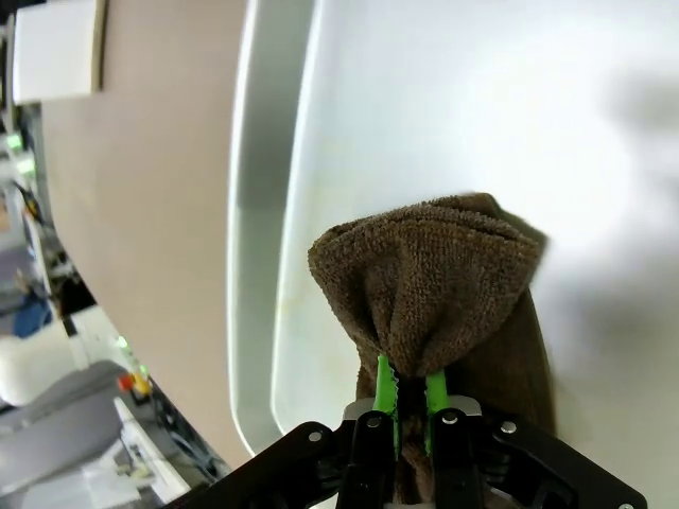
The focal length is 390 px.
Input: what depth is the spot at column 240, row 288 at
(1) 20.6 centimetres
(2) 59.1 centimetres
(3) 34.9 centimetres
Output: 1
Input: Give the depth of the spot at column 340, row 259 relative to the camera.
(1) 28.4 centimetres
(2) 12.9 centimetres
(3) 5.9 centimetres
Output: 2
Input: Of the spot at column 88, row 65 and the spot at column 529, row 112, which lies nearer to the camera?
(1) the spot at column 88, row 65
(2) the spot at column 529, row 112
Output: 2
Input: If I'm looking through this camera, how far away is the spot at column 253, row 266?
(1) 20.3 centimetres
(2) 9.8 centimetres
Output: 1
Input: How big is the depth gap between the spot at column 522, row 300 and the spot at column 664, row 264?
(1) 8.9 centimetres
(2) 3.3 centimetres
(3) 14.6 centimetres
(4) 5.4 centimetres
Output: 2
